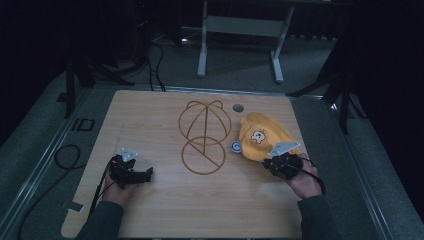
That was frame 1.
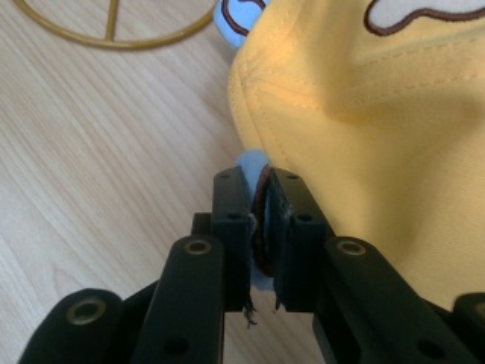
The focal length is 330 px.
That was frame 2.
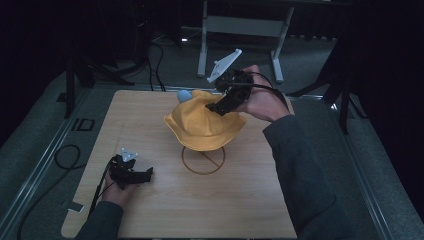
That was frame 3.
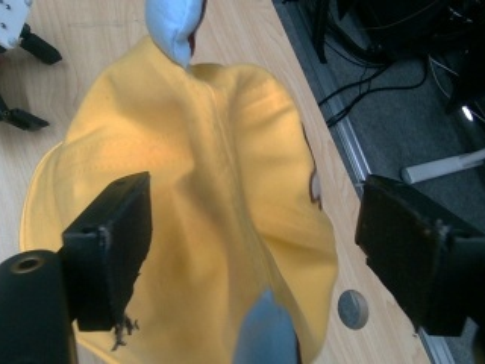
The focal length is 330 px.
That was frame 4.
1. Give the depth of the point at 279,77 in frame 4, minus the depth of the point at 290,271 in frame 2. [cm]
44.8 cm
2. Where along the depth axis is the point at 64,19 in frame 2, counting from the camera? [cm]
20.5 cm
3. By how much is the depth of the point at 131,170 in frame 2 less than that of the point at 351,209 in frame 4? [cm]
31.2 cm
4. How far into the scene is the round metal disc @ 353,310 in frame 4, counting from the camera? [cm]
45.0 cm
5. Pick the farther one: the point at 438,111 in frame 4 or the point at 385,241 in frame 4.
the point at 438,111 in frame 4
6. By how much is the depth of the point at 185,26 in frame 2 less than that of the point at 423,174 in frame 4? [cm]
121.3 cm
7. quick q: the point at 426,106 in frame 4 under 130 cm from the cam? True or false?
false
